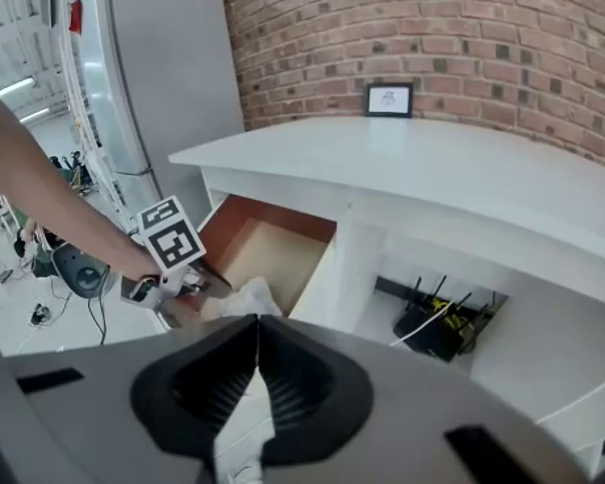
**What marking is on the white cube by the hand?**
It has black-and-white square marker patterns on its faces.

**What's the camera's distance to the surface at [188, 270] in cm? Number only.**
25.0

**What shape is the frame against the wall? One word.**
Rectangular

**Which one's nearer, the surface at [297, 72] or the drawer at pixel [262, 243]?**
drawer at pixel [262, 243]

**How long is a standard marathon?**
A standard marathon is about 42.195 kilometres long.

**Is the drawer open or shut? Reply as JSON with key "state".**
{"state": "open"}

